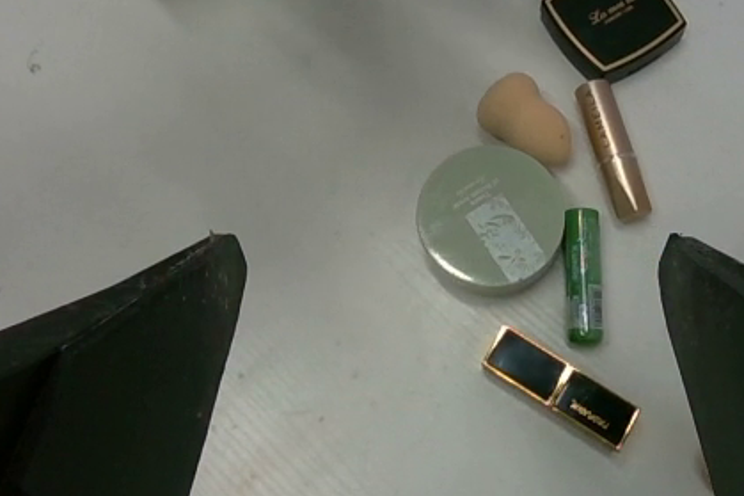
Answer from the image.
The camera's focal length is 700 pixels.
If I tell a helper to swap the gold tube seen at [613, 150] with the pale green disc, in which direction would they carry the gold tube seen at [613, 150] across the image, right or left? left
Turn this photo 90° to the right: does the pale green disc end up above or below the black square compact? above
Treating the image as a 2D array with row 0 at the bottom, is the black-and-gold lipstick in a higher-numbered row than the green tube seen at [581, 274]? no
